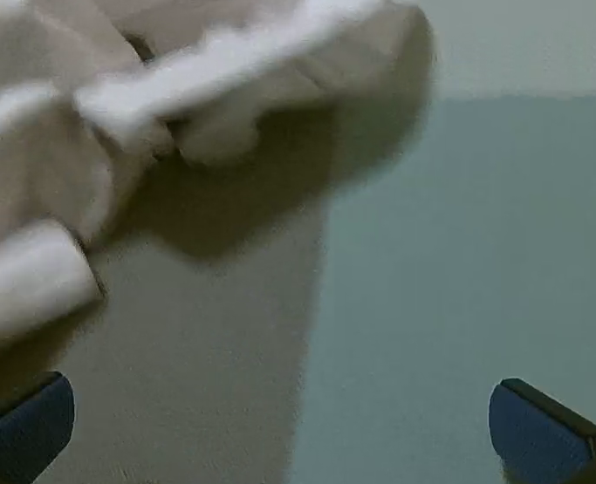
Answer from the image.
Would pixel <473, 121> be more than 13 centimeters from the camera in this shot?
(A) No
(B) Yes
(B)

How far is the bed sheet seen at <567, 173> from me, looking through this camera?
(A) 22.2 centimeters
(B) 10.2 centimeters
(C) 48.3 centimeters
(A)

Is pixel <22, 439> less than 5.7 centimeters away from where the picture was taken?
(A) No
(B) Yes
(A)

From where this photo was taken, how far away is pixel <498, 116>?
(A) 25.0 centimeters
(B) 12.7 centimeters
(A)

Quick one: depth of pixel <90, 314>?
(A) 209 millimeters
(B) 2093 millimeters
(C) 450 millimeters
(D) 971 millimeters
(A)

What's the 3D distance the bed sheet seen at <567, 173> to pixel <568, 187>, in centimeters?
0.8 centimeters

